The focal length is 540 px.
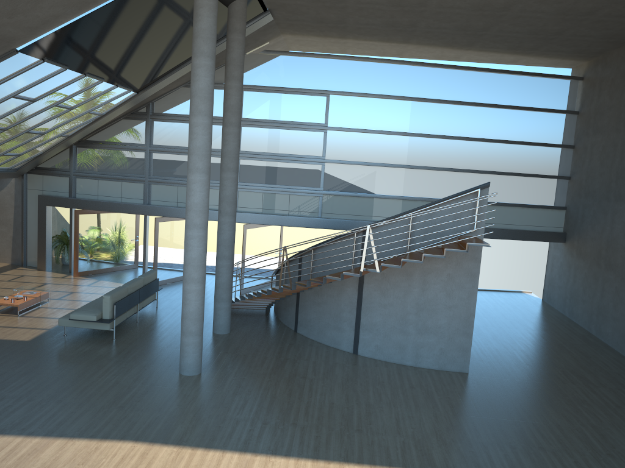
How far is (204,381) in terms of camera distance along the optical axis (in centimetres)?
907

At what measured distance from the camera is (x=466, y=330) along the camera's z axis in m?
10.2

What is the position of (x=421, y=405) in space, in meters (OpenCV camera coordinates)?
(1.76, 2.77, 8.74)

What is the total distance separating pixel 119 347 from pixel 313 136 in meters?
7.68

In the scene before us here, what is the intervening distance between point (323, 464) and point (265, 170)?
31.6 feet

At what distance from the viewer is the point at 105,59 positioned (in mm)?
10701

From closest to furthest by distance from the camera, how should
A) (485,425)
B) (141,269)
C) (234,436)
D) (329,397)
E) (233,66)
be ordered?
(234,436) < (485,425) < (329,397) < (233,66) < (141,269)

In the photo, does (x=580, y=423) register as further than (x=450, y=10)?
No

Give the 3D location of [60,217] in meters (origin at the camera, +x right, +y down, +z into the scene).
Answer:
(-8.71, -0.56, 18.67)

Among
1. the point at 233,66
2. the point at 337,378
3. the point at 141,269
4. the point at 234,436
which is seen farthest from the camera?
the point at 141,269

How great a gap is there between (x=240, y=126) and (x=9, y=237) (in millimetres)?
10025

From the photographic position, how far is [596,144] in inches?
561

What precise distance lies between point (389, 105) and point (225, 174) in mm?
5932

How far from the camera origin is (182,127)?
1516 cm

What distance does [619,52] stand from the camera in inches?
526

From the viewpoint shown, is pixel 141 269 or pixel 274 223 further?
pixel 141 269

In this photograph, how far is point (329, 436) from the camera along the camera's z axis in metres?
7.53

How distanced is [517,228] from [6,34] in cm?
1339

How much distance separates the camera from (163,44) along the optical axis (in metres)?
11.3

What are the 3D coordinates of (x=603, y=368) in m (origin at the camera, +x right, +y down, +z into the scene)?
(5.97, 2.76, 11.11)

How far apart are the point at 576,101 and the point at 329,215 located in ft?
26.0

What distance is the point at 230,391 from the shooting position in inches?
345

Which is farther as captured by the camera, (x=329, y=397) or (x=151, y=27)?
(x=151, y=27)
